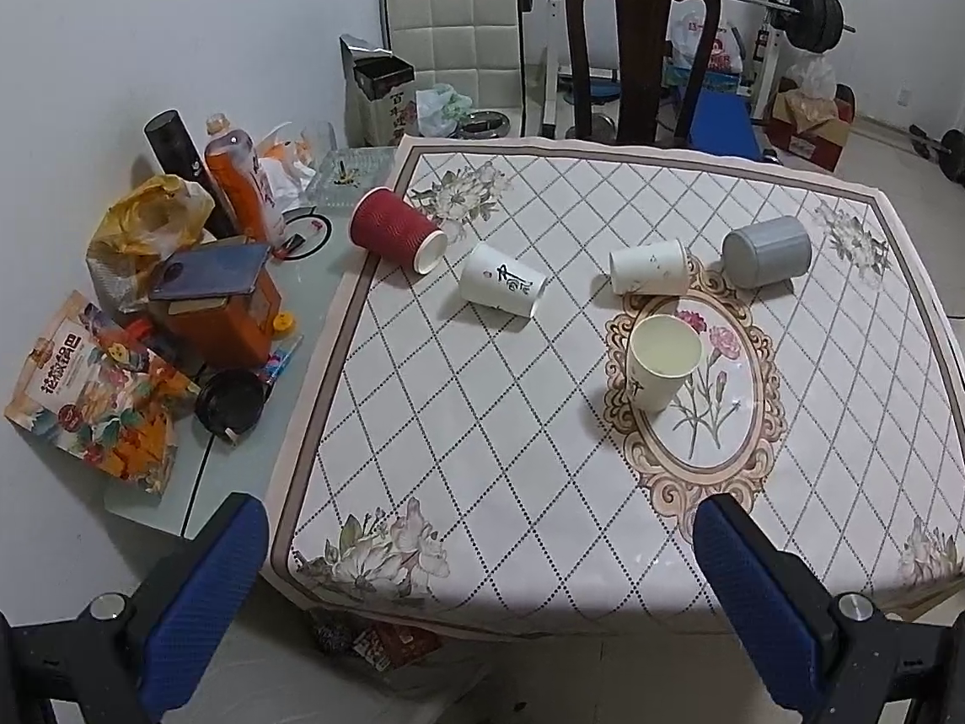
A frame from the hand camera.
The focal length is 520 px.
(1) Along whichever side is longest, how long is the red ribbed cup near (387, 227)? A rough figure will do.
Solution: Somewhere around 123 mm.
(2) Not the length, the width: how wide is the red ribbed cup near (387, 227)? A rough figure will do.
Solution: Looks like 73 mm.
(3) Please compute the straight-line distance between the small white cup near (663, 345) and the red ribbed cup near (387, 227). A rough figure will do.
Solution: They're about 354 mm apart.
